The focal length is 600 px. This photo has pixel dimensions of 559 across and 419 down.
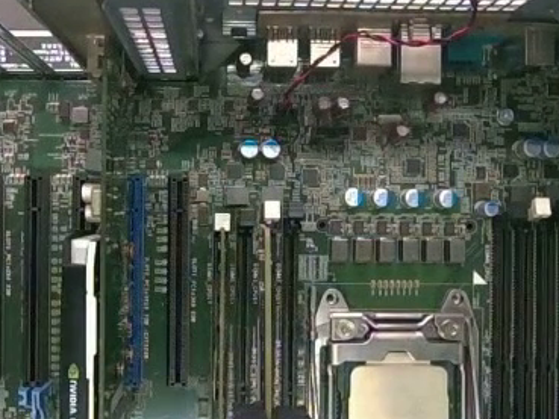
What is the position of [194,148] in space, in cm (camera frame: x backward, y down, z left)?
(-26.2, -2.7, 3.8)

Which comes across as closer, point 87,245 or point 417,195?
point 87,245

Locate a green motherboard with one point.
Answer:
(385,132)

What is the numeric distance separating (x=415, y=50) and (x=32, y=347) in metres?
0.202

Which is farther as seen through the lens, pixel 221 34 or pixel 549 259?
pixel 549 259

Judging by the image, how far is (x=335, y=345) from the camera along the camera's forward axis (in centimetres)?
26.3

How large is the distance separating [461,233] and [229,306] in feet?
0.354

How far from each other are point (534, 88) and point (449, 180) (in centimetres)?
5.8

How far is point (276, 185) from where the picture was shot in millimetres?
266

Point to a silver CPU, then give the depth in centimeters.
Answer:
(402, 413), 26.4 centimeters

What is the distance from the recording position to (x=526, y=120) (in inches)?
11.00

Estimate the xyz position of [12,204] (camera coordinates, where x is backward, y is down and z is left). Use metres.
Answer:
(-0.253, -0.002, 0.116)

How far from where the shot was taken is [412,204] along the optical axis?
10.44 inches

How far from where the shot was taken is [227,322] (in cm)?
26.2

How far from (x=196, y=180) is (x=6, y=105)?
9.0cm

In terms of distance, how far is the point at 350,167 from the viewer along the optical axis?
10.63 inches

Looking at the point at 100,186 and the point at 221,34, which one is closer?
the point at 100,186

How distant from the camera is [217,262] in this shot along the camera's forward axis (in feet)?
0.860

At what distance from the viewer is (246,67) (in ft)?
0.849
